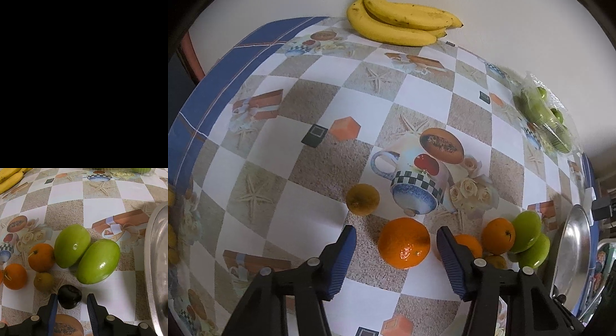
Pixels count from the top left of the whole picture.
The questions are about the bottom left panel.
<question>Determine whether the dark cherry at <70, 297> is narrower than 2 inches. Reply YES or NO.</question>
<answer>YES</answer>
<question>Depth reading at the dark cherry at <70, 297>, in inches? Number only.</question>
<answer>4.6</answer>
